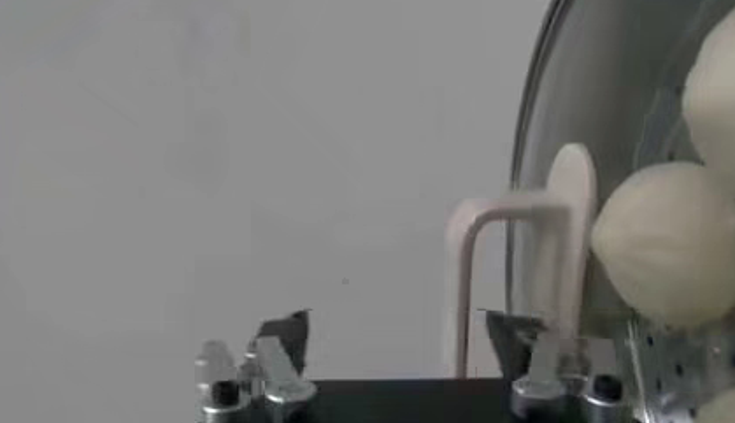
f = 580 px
What depth would a depth sensor at the camera report for the surface at <697, 388>? No need to be exact. Reply in plain English.
Answer:
Somewhere near 280mm.
What depth would a depth sensor at the camera report for the surface at <256, 7>? No need to be exact. Reply in plain English.
Answer:
Somewhere near 495mm.
What depth would a depth sensor at the camera report for the surface at <642, 13>? No need to be exact. Reply in plain English.
Answer:
Somewhere near 261mm.
What depth would a depth sensor at the camera report for the surface at <49, 120>? No need to be exact. Reply in plain English.
Answer:
Somewhere near 513mm.
What depth would a depth sensor at the camera report for the surface at <353, 125>? No need to be exact. Reply in plain English.
Answer:
Somewhere near 512mm.
What depth would a depth sensor at the camera report for the surface at <235, 202>? No need to be exact. Reply in plain English.
Answer:
Somewhere near 522mm.
Let me know the depth of the surface at <106, 402>. No need to be exact. Reply in plain English.
Answer:
It's 555mm away.
How far is the surface at <697, 388> located from the surface at <49, 120>? No need to be exact. Reply in plain English.
Answer:
Estimated: 529mm.
